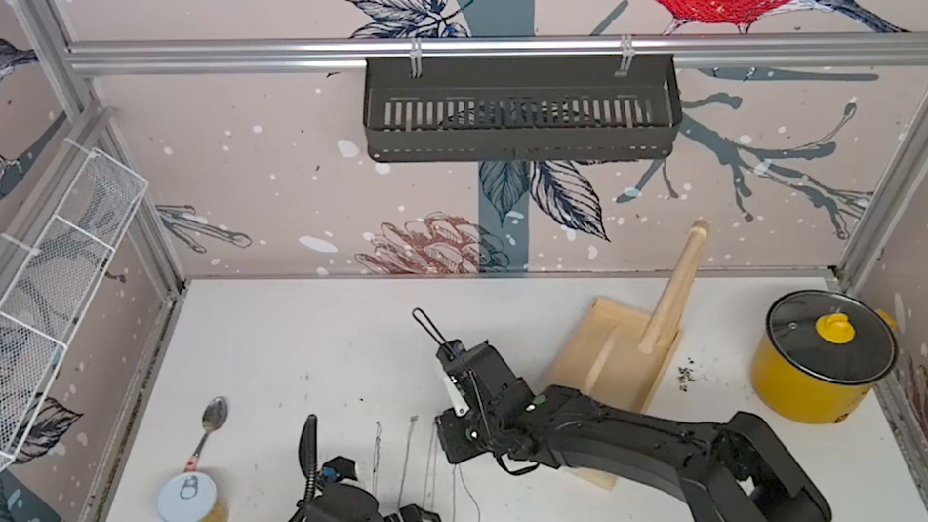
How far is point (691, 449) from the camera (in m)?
0.594
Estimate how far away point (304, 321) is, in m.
1.204
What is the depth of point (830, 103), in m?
1.029
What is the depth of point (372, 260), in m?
1.250
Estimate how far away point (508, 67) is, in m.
0.934
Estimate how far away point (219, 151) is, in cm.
108.6
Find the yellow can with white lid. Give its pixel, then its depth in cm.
(188, 503), 90.7 cm
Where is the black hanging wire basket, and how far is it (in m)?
(479, 107), 1.069 m
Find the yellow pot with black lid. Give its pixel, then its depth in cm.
(822, 352), 97.1 cm
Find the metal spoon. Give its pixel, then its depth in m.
(215, 413), 1.036 m
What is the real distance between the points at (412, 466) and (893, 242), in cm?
85.7
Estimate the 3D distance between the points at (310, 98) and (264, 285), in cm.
35.8
